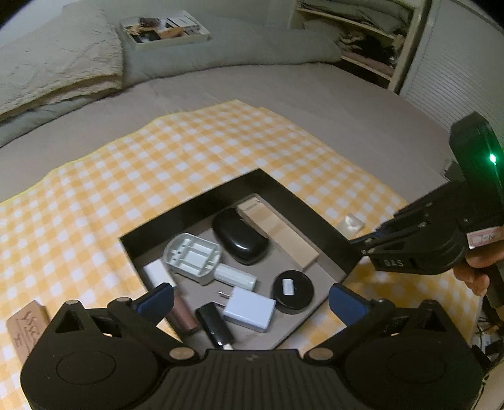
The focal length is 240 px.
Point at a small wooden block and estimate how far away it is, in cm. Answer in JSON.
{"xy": [252, 209], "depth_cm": 32.5}
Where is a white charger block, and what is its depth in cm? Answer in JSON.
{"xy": [249, 309], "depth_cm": 23.3}
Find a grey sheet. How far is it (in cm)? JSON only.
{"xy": [359, 118], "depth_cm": 67.3}
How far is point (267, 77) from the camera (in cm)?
79.3
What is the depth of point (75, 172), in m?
0.35
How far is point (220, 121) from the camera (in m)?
0.50
